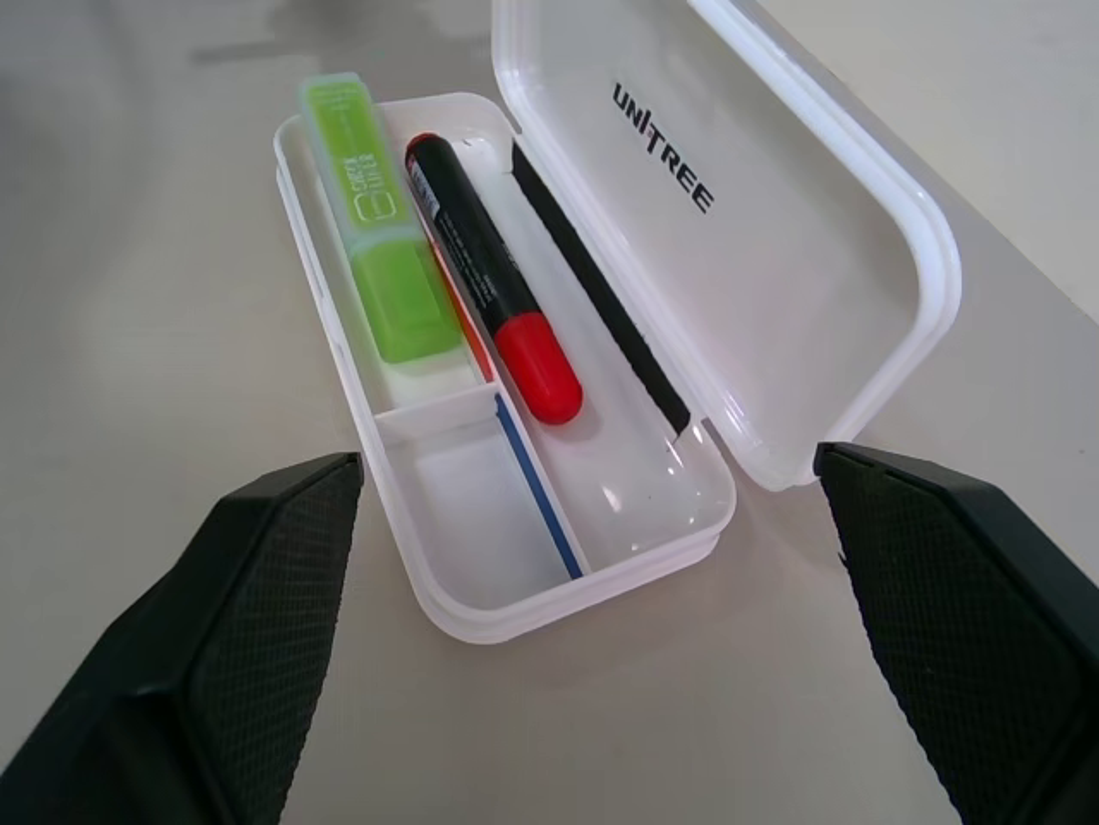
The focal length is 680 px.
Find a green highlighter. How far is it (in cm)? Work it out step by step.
Pixel: (380, 243)
Edge pixels: (338, 230), (410, 203)
Size in pixels = √((410 − 338)² + (230 − 203)²) = 77 px
Real size ≈ 2.7 cm
Distance from the camera = focal length × real size / size in pixels = 680 × 2.7 / 77 = 23.8 cm
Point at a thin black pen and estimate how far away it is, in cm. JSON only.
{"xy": [601, 284], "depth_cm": 22.6}
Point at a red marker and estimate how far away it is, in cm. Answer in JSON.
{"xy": [490, 270], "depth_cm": 22.1}
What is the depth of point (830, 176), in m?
0.135
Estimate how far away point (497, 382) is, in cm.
19.6
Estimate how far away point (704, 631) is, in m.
0.173
